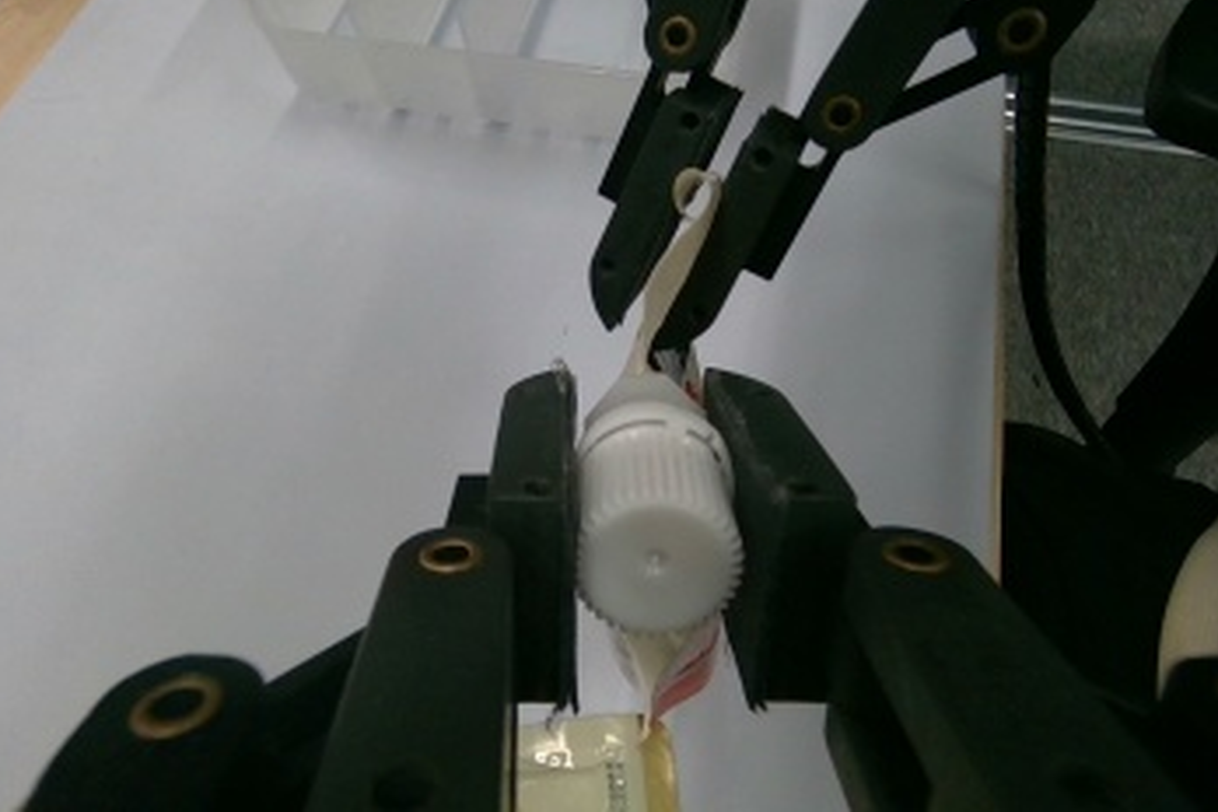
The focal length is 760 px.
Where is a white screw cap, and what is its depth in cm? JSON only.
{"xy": [659, 540], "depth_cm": 8.2}
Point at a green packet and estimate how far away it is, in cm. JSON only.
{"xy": [593, 768], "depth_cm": 23.9}
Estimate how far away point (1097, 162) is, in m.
1.018
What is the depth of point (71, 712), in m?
0.261
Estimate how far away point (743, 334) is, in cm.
30.7
